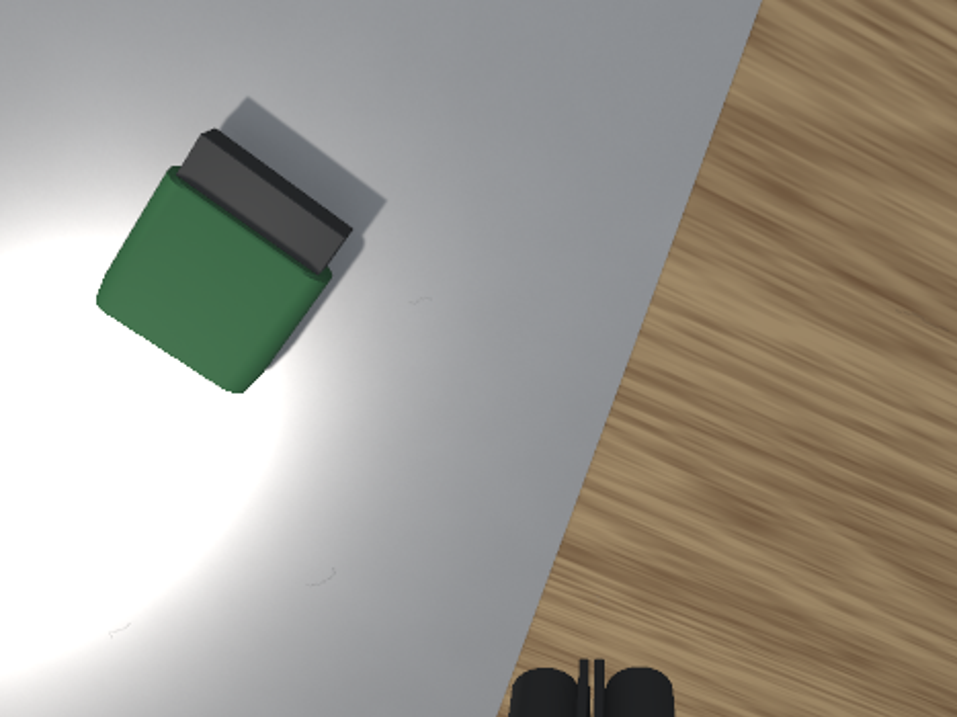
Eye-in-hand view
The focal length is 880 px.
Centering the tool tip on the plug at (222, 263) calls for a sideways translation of 76 mm to the left.
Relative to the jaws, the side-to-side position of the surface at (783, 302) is 39 mm to the right.
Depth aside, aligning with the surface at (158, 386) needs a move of 100 mm to the left and 5 mm up.
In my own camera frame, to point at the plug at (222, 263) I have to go up.
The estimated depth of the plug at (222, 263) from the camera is 176 mm.
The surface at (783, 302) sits 188 mm from the camera.
